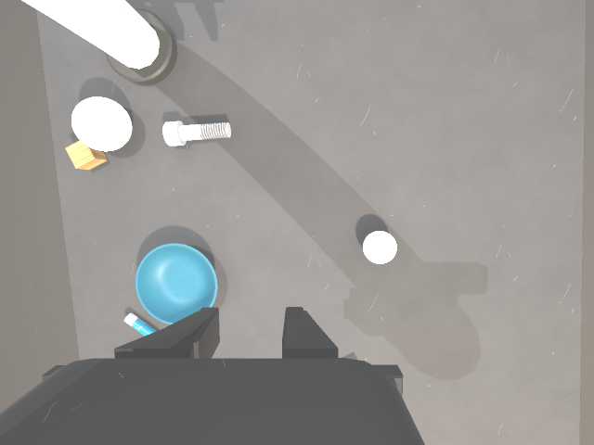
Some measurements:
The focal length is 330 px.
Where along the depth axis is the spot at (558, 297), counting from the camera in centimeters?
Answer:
44.4
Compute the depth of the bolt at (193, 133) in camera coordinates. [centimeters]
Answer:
42.6
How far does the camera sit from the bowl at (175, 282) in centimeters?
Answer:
46.8
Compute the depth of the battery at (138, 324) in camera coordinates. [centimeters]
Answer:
46.7
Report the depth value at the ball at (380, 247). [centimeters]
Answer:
40.9
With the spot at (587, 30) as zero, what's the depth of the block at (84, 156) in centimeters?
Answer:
-81.3
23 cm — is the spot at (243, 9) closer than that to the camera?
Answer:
no
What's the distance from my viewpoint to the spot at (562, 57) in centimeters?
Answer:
41.7
